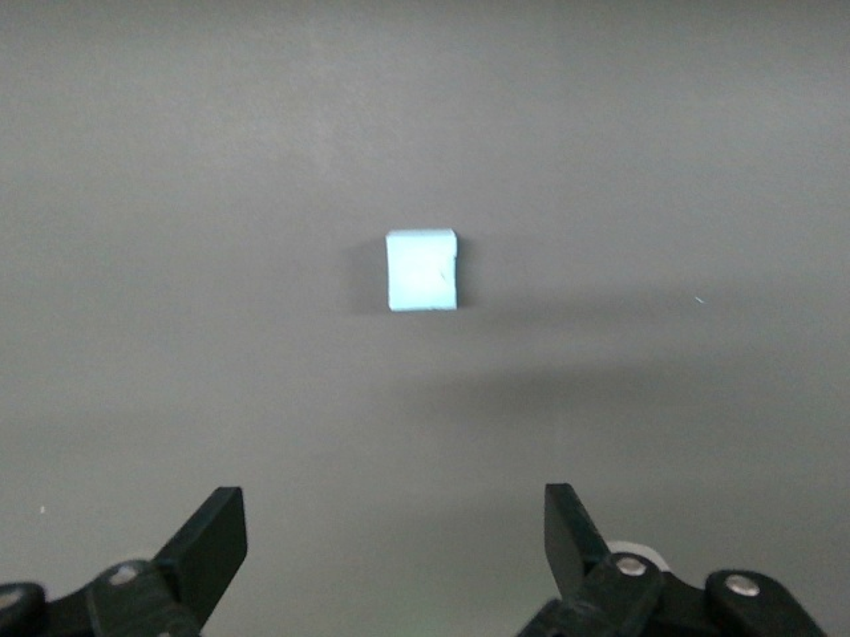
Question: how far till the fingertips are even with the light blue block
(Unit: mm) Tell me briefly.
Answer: 276 mm along the approach axis.

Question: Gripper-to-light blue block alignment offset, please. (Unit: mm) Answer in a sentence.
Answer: Adjust 2 mm right and 96 mm up.

